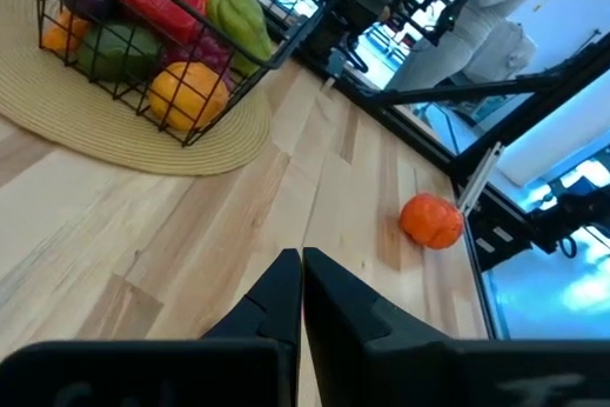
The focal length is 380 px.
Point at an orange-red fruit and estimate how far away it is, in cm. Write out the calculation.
Position in the image: (431, 220)
Opposite edges: (403, 207), (460, 236)
Size in pixels = sqrt((460 - 403)**2 + (236 - 207)**2) = 64 px
Real size ~ 7.7 cm
Distance from the camera = focal length * real size / size in pixels = 380 * 7.7 / 64 = 45.7 cm
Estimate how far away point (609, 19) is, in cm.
305.1
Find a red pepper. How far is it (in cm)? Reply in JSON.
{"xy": [171, 19], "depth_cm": 35.2}
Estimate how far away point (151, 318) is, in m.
0.250
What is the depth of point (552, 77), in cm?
59.9
